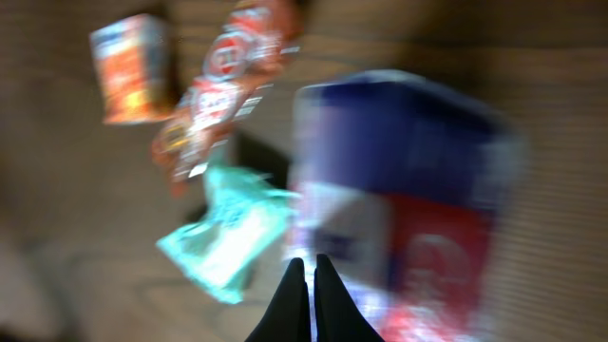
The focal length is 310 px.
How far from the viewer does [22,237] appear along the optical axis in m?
0.403

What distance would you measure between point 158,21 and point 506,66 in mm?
237

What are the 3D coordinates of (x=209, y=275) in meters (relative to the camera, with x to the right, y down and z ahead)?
(-0.070, 0.081, 0.234)

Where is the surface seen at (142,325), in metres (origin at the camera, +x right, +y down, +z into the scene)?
(-0.180, 0.177, 0.347)

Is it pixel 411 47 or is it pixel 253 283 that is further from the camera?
pixel 253 283

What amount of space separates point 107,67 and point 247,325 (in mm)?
246

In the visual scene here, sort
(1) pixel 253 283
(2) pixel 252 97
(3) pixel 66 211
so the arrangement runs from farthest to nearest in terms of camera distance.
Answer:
1. (3) pixel 66 211
2. (1) pixel 253 283
3. (2) pixel 252 97

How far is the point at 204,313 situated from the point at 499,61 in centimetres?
31.5

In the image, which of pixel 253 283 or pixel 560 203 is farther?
pixel 253 283

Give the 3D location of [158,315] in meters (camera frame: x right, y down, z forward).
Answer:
(-0.155, 0.159, 0.332)

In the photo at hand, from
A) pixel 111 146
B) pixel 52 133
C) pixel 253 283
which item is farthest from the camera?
pixel 52 133

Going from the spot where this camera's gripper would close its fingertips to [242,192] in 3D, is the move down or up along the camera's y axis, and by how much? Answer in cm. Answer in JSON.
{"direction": "up", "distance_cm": 2.0}

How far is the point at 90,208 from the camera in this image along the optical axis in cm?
33.2

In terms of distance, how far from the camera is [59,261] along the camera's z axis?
382 millimetres

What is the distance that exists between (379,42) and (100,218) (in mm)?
328

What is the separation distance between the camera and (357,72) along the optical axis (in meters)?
0.193

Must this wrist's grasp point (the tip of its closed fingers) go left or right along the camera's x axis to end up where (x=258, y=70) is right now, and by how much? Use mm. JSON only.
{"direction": "left", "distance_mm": 27}

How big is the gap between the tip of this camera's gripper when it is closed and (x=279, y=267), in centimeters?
16.5

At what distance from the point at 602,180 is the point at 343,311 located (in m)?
0.179

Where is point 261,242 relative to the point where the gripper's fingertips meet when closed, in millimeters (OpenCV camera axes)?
(-28, 17, 124)

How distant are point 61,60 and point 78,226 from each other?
0.181 meters

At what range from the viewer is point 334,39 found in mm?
193

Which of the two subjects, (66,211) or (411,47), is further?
(66,211)

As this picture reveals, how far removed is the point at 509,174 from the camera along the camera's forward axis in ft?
0.572

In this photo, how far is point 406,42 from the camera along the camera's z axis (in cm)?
17.8

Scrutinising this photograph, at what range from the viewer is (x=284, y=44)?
189 mm

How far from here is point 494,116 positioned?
0.559 ft
